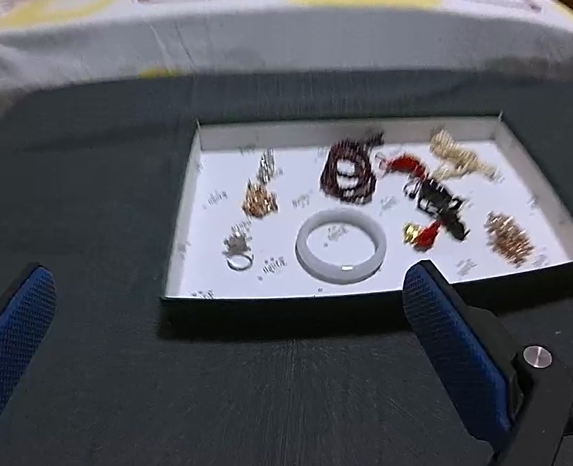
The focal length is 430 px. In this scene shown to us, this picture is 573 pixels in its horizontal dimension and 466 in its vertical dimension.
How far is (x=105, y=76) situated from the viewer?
59.1cm

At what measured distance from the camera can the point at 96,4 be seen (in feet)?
2.097

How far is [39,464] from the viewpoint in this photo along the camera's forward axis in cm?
20.0

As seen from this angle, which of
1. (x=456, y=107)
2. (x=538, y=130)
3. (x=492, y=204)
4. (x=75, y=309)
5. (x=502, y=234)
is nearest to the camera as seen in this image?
(x=75, y=309)

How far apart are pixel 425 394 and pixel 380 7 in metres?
0.523

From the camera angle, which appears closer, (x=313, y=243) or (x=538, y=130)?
(x=313, y=243)

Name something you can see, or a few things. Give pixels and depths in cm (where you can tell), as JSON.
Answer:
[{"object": "dark-clothed table", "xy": [92, 430], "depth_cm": 22.2}, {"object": "dark teal cloth", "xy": [231, 430], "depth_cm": 23.2}, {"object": "white tray", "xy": [537, 179], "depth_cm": 35.7}, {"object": "pale white bangle", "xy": [340, 247]}]

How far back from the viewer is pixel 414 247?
331 millimetres

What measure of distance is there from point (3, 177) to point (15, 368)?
1.291ft

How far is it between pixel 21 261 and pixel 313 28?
0.488m

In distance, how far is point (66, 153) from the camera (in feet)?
1.368

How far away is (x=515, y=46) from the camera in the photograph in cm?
57.2

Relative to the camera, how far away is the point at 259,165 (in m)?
0.402

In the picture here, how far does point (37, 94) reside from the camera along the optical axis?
0.551 metres

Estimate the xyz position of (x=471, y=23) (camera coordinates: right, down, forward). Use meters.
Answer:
(0.295, -0.300, 0.556)

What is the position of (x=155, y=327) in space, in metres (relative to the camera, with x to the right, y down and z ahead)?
(-0.087, 0.067, 0.279)

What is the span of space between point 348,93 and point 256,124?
0.185 metres

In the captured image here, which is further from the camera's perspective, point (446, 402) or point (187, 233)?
point (187, 233)
